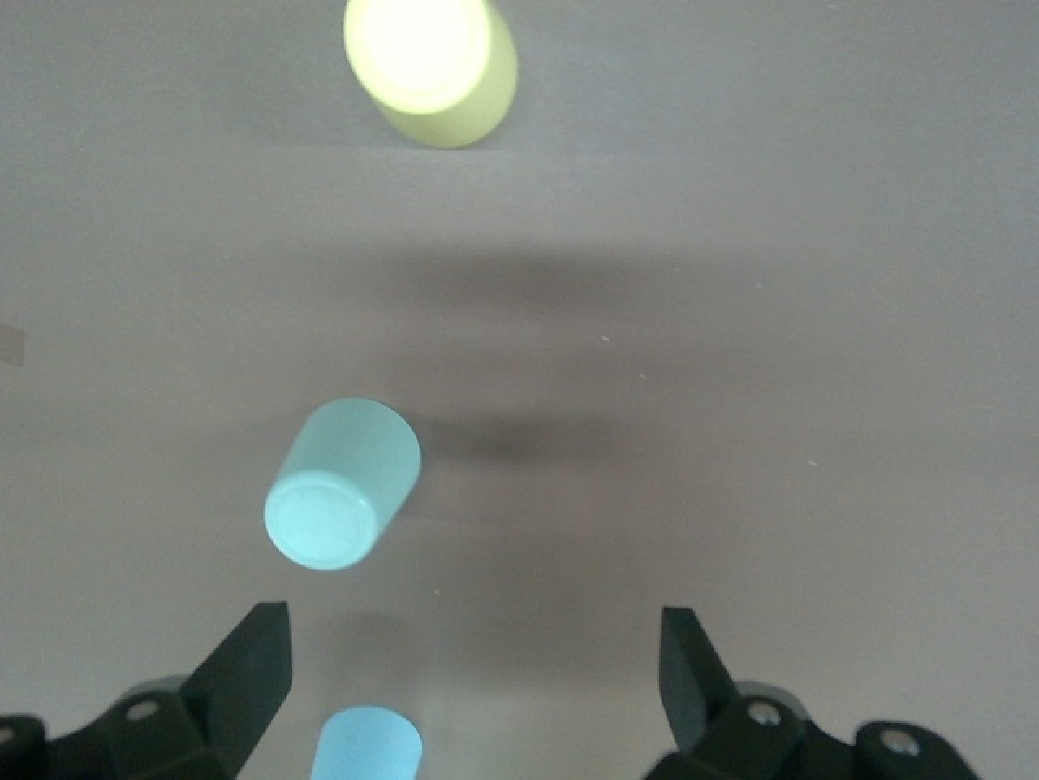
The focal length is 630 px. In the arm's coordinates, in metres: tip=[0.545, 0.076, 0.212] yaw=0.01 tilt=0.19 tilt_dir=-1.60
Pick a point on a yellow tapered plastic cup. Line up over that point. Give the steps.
Yellow tapered plastic cup: pixel (434, 60)
Spot straight below the gripper: (503, 384)
Error right in the picture ≈ -0.021 m
Error up in the picture ≈ 0.156 m
Picture right, in the arm's axes = (cos(yaw), sin(yaw)) = (cos(0.01), sin(0.01)) = (1.000, 0.010)
Picture up, in the arm's axes = (-sin(yaw), cos(yaw)) = (-0.010, 1.000)
Move = error right · picture right + error up · picture up = -0.021 · (1.000, 0.010) + 0.156 · (-0.010, 1.000) = (-0.023, 0.156) m
New position = tip + move = (0.545, 0.076) + (-0.023, 0.156) = (0.522, 0.232) m
Distance to move = √((-0.023)² + 0.156²) = 0.158 m
Lined up before the move (within 0.02 m)? 0.158 ≥ 0.02, so no
